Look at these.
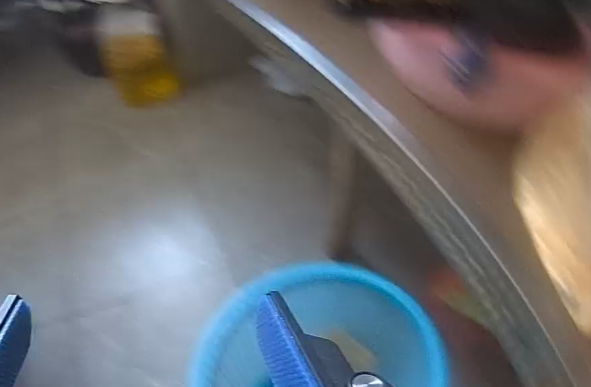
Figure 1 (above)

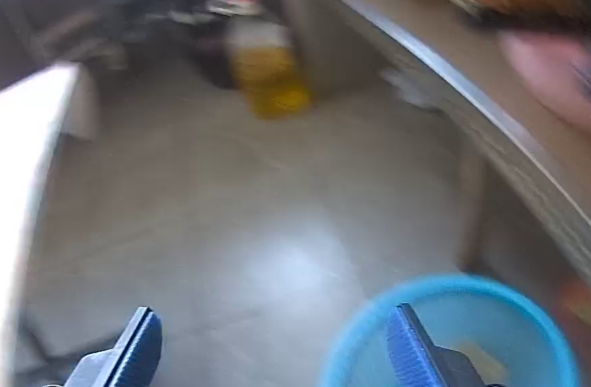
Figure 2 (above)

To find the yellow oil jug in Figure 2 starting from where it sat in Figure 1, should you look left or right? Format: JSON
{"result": "right"}
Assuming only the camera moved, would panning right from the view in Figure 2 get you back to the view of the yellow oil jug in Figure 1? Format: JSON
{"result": "yes"}
